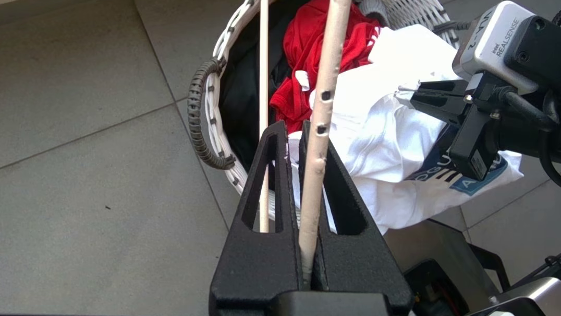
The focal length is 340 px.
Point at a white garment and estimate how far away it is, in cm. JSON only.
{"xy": [384, 135], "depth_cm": 35.7}
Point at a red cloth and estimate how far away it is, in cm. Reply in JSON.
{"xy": [303, 38], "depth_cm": 44.6}
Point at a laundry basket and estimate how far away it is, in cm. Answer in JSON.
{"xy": [414, 8], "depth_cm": 48.7}
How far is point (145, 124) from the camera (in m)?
0.685
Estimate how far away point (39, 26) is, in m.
0.625
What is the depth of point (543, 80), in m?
0.207
